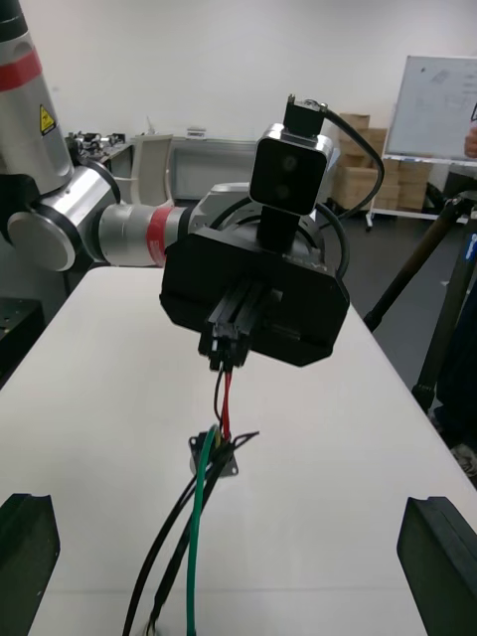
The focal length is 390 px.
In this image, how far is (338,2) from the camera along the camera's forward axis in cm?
393.0

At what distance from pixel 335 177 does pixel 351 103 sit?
80.1 centimetres

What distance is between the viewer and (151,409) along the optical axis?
0.628 metres

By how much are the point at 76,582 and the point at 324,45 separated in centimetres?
500.7

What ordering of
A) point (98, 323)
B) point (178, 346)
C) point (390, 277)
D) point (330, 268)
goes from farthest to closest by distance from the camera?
point (390, 277) > point (98, 323) > point (178, 346) > point (330, 268)

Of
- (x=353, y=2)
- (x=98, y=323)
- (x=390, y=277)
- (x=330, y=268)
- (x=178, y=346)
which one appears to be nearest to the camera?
(x=330, y=268)

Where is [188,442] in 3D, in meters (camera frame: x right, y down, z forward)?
(-0.065, 0.181, 0.570)

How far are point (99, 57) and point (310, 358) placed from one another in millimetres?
4950

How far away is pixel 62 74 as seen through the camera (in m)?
4.125

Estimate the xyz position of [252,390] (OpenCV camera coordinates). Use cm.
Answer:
(3.5, 12.4, 68.5)

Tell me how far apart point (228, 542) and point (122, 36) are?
16.078 feet

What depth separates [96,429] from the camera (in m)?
0.582

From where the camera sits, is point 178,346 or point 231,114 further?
point 231,114

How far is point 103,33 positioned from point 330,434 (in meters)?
4.833

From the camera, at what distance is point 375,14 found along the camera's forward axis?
156.48 inches

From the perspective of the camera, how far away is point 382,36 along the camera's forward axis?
4069 mm

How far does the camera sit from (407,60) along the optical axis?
3722 mm

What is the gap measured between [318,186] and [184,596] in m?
0.404

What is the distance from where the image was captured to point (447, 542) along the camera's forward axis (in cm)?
7.8

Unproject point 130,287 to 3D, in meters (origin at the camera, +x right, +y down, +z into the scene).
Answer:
(-0.270, -0.083, 1.033)

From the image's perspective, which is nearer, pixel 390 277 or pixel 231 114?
pixel 390 277

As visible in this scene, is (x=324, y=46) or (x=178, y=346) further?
(x=324, y=46)

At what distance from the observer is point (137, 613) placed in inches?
14.72
